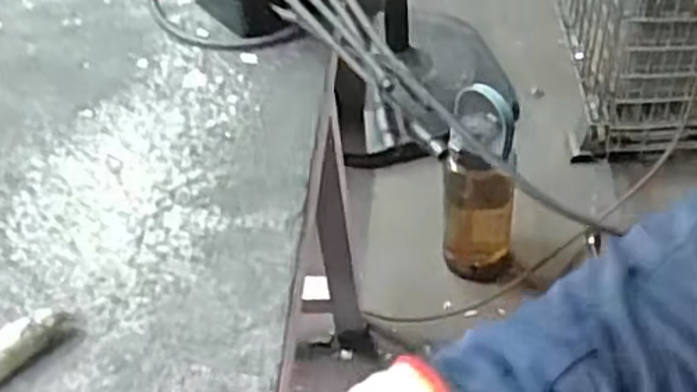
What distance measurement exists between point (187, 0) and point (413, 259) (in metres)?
0.943

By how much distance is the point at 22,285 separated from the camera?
1.374ft

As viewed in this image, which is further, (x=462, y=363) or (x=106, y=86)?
(x=106, y=86)

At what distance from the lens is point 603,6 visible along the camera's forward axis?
1422 mm

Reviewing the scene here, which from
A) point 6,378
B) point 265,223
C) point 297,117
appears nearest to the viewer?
point 6,378

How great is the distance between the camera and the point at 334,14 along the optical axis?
48.5cm

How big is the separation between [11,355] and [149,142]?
0.151m

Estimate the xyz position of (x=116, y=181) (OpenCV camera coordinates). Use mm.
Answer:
(-118, -6, 465)

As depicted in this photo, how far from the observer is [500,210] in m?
1.249

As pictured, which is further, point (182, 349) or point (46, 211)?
point (46, 211)

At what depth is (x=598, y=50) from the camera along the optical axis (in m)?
1.466

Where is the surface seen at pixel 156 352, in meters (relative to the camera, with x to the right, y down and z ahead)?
(-0.083, 0.070, 0.384)

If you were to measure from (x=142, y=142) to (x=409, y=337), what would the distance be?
845 mm

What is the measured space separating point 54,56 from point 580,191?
114.6cm

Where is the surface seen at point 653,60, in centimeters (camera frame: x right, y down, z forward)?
(49.6, -22.3, 131.7)

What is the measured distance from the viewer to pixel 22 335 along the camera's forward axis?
0.380 metres

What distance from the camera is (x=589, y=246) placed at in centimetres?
137.4

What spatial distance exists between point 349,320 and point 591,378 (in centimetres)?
103.0

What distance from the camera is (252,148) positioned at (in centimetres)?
47.4

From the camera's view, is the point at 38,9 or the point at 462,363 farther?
the point at 38,9

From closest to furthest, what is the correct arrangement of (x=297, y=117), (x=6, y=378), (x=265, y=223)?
(x=6, y=378)
(x=265, y=223)
(x=297, y=117)

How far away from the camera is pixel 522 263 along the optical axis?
4.354 ft

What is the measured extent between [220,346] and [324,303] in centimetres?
85.1
